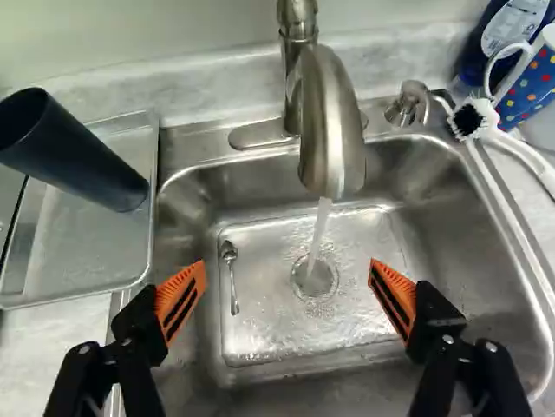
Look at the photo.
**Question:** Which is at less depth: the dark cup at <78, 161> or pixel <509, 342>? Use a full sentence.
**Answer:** The nearer to the camera, of the dark cup at <78, 161> and pixel <509, 342>, is the dark cup at <78, 161>.

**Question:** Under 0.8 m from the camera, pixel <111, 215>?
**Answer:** yes

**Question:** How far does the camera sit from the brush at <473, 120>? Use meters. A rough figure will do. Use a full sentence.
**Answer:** Seen from the camera, the brush at <473, 120> lies at a depth of 0.34 m.

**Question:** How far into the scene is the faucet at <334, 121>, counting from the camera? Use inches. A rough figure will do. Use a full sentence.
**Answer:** The faucet at <334, 121> has a depth from the camera of 6 in.

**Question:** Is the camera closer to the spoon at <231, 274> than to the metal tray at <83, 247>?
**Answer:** no

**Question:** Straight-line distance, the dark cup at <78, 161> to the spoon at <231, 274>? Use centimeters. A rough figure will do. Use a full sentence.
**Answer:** The 3D distance between the dark cup at <78, 161> and the spoon at <231, 274> comes to 33 cm.

